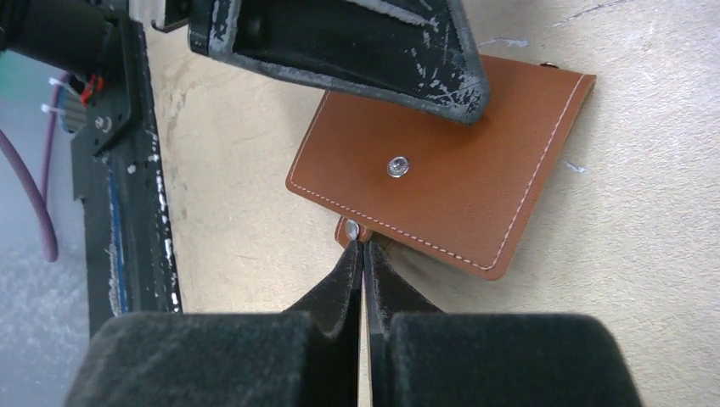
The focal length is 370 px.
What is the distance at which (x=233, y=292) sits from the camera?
215 millimetres

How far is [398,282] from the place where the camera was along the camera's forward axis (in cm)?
9.8

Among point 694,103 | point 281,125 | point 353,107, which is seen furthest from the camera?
point 281,125

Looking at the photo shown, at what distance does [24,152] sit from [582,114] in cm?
55.3

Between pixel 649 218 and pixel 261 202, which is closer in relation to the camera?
pixel 649 218

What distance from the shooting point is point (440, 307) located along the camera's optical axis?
0.147m

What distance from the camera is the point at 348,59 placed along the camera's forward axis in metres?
0.104

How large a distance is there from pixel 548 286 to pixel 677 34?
9.1 cm

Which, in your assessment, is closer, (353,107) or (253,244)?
(353,107)

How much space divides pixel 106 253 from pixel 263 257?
0.567ft

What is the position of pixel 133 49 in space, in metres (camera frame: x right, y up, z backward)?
(-0.200, 0.138, -0.313)

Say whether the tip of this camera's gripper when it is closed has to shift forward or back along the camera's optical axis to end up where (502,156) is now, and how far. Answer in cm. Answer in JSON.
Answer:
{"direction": "back", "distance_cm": 2.9}

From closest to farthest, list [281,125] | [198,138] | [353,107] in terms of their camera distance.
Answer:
1. [353,107]
2. [281,125]
3. [198,138]

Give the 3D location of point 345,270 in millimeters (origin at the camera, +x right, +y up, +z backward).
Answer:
(-6, -18, -107)

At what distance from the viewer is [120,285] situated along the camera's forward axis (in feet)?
0.899

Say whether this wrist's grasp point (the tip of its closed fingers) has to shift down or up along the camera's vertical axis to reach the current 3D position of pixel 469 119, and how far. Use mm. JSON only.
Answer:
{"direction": "up", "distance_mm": 44}

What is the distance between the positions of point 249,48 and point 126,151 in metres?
0.266

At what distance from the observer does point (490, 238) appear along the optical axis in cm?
11.6

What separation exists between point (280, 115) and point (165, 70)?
0.147 m

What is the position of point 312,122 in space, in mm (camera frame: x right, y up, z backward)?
(-25, 40, -167)

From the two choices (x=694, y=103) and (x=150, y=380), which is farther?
(x=694, y=103)

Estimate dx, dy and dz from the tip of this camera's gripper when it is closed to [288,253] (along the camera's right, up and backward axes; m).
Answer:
(-0.040, -0.008, -0.046)

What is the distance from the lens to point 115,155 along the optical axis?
0.307 meters

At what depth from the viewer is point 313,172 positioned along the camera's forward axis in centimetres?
16.0

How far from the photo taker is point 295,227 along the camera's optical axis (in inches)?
7.67

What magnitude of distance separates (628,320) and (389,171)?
0.093 m

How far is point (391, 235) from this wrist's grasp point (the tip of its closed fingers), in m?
0.019
